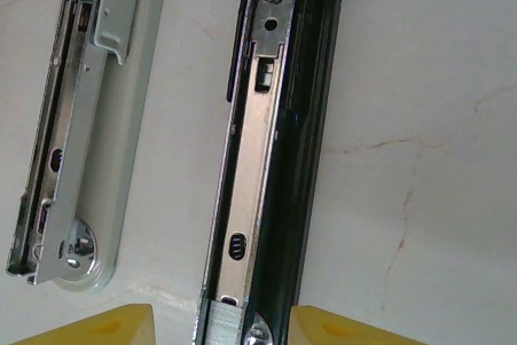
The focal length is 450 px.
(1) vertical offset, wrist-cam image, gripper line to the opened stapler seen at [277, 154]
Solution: Seen from the wrist camera, the opened stapler seen at [277, 154] sits off the gripper axis vertically, at 10 millimetres up.
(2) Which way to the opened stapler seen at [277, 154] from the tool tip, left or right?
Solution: The lateral correction needed for the opened stapler seen at [277, 154] is to the right.
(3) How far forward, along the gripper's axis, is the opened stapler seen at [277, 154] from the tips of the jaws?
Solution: Along where the gripper points, the separation between its tips and the opened stapler seen at [277, 154] is 62 millimetres.
